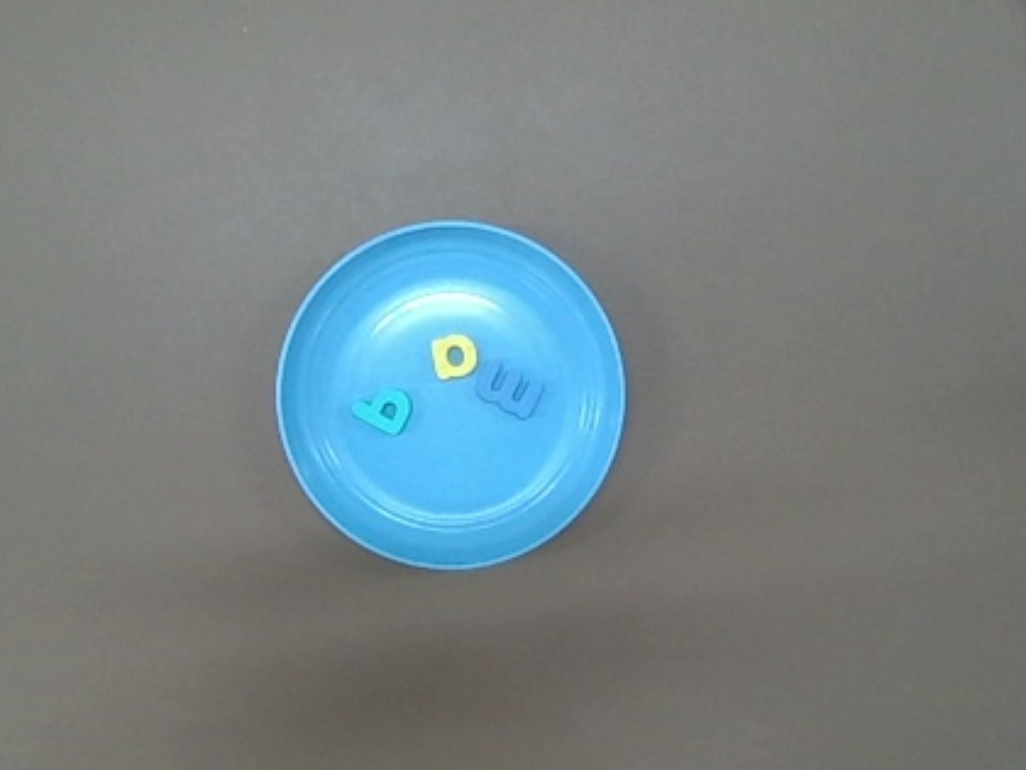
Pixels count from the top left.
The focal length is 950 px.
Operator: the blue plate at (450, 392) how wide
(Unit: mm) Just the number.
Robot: 197
